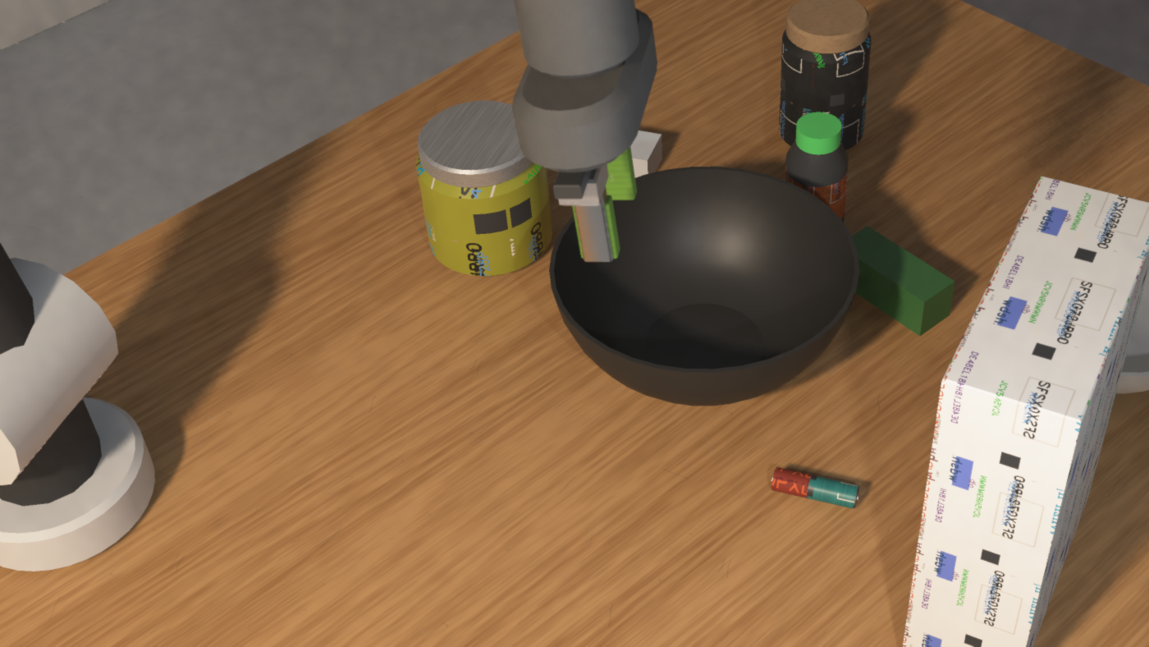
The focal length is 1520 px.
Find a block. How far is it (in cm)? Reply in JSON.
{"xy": [901, 282], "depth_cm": 98.7}
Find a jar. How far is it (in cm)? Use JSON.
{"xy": [825, 66], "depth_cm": 107.4}
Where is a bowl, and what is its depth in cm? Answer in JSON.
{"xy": [709, 286], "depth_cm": 103.0}
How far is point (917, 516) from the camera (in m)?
0.887
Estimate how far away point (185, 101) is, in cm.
265.0
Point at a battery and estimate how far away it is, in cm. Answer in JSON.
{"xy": [815, 488], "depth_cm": 89.2}
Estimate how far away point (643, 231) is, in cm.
102.5
